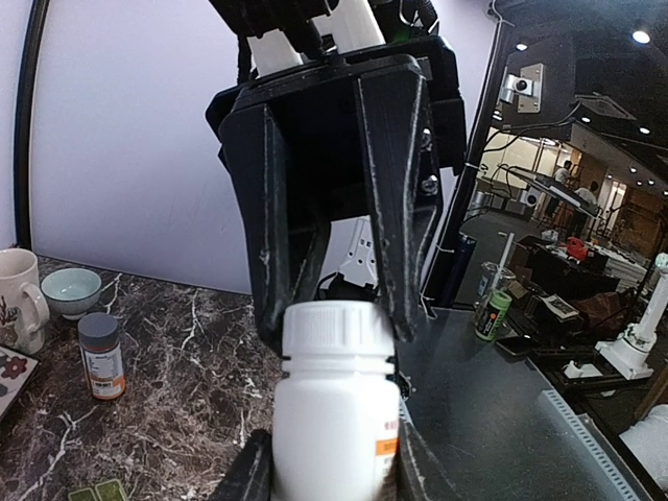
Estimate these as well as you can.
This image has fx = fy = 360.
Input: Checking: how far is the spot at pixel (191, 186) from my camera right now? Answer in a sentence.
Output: Relative to the camera, the spot at pixel (191, 186) sits at a depth of 70.1 centimeters.
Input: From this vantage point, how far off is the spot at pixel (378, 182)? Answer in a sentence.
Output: The distance between the lens and the spot at pixel (378, 182) is 9.4 centimeters.
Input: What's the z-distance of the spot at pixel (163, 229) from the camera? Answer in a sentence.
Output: The spot at pixel (163, 229) lies at roughly 72.6 centimeters from the camera.
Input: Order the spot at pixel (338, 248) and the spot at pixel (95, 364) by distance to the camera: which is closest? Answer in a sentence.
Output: Checking the spot at pixel (338, 248) against the spot at pixel (95, 364), the one with less depth is the spot at pixel (95, 364).
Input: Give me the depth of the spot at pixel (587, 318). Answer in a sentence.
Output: Measured from the camera, the spot at pixel (587, 318) is 254.0 centimeters away.
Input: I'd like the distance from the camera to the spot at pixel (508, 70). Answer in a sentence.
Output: The camera sees the spot at pixel (508, 70) at a depth of 65.4 centimeters.
